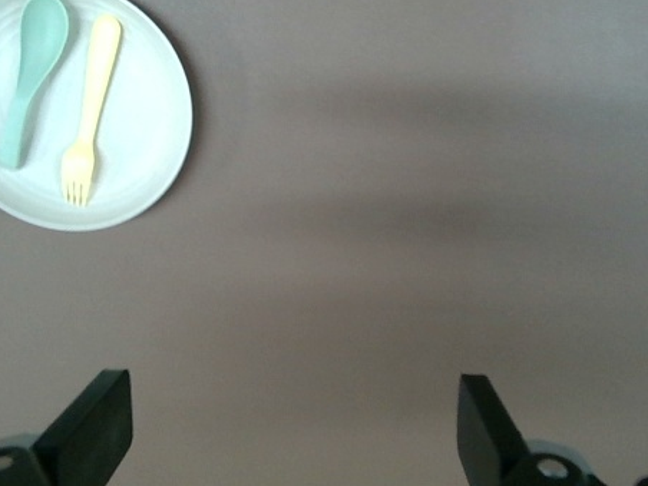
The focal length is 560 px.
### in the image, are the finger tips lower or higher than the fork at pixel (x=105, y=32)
The finger tips are lower in the image.

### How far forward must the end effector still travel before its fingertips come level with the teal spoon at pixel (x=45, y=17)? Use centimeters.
Roughly 28.0 cm.

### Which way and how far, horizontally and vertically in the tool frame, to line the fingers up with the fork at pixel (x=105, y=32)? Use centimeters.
Shift 17.0 cm to the left and 16.7 cm up.

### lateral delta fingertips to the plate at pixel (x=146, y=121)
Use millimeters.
145 mm to the left, approximately.

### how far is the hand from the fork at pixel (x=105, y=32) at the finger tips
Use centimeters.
I'd put it at 37.7 cm.

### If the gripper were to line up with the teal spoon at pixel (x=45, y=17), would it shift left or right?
The teal spoon at pixel (x=45, y=17)? left.

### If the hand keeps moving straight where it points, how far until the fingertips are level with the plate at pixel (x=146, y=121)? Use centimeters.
Looks like 31.1 cm.

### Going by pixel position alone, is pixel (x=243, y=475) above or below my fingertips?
In the picture, pixel (x=243, y=475) is below the fingertips.

